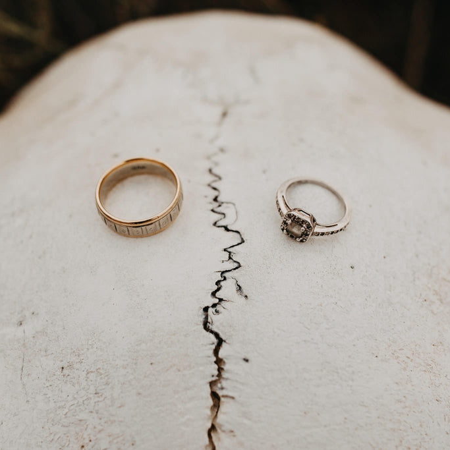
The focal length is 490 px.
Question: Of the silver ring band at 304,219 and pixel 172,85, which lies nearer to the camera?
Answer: The silver ring band at 304,219.

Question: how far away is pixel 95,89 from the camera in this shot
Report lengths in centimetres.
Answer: Around 17.2 cm.

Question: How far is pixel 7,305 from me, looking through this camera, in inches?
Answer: Around 5.0 in.

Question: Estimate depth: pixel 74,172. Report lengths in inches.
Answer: Around 5.6 in.

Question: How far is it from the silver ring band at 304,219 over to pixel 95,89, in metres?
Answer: Around 0.094 m.

